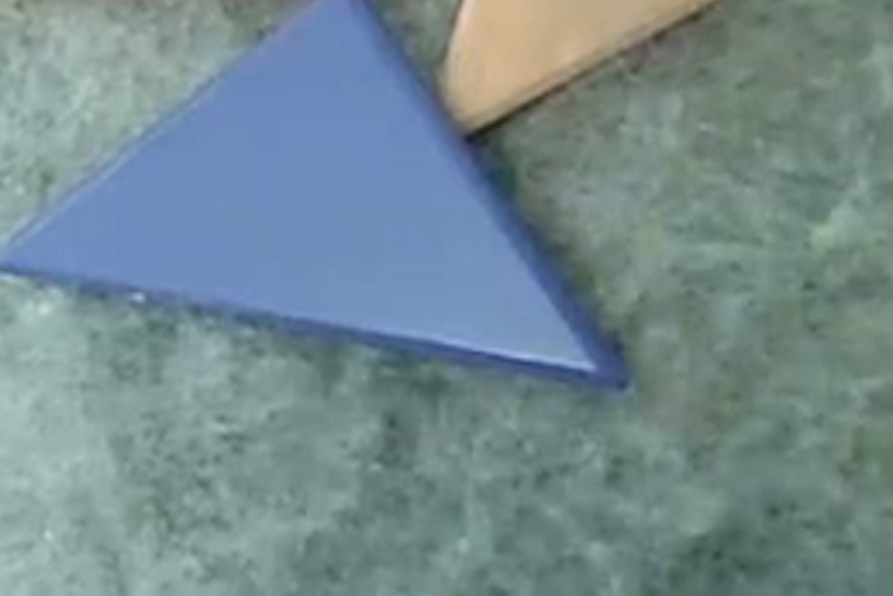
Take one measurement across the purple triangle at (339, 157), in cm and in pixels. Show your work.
Physical size ≈ 3.4 cm
Edge pixels: (305, 333), (370, 2)
Size in the image = √((370 − 305)² + (333 − 2)²) = 337 px
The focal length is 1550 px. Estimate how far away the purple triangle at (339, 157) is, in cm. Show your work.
Depth = focal length × physical size ÷ size in the image = 1550 × 3.4 ÷ 337 = 15.6 cm
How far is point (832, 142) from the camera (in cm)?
15.9
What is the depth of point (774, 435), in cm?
15.3
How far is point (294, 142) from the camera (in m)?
0.15
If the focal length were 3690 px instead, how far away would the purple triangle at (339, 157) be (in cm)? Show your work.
Depth = focal length × physical size ÷ size in the image = 3690 × 3.4 ÷ 337 = 37.2 cm
